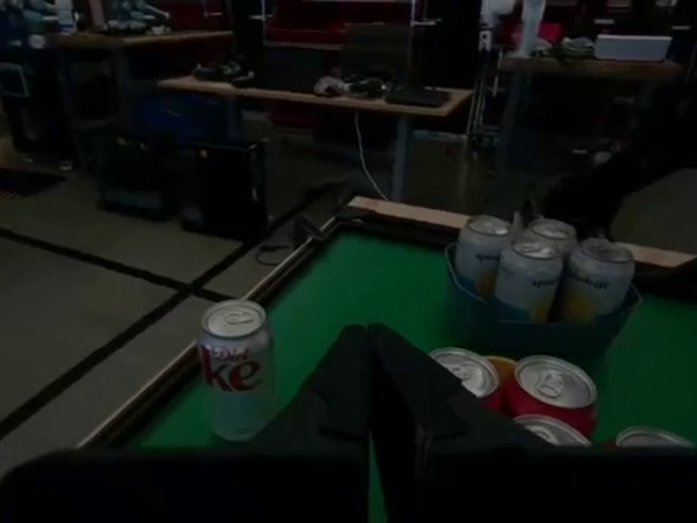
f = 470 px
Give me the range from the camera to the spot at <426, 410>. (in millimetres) Roughly 66 millimetres from the viewpoint.
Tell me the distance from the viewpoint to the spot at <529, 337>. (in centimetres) About 55.5 centimetres from the camera.
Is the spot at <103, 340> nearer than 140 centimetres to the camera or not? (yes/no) no
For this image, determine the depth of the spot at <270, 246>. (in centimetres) Depth: 278.4 centimetres.
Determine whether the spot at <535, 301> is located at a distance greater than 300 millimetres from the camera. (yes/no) yes
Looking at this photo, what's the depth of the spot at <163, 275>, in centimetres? That's 241.8 centimetres.
